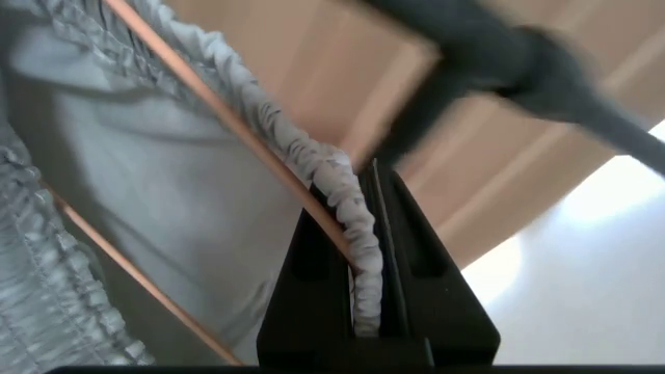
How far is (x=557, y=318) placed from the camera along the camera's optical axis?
768 mm

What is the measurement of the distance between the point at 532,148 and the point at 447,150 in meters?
0.175

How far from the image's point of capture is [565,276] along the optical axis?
76.2cm

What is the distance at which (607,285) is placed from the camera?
2.307 ft

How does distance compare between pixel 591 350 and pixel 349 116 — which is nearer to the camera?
pixel 349 116

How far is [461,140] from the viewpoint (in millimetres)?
643

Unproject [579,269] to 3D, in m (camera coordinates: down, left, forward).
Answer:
(0.184, -0.553, 0.742)

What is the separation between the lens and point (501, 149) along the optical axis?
2.196ft

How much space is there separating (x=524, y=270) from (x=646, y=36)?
0.540m

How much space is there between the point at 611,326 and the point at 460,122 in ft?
1.776

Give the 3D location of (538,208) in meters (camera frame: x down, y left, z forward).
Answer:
(0.050, -0.492, 0.792)

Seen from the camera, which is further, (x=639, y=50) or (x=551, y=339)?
(x=551, y=339)

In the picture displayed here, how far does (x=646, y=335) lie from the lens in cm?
64.9

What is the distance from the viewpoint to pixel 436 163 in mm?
680

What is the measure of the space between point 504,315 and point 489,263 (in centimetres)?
13.3

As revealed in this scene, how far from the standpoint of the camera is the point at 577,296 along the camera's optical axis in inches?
29.19

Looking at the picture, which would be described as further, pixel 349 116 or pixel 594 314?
pixel 594 314

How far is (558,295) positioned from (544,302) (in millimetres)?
36

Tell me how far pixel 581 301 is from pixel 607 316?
49mm

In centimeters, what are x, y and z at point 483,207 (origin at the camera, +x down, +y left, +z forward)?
(4.7, -36.1, 79.3)

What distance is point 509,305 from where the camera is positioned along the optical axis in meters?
0.850
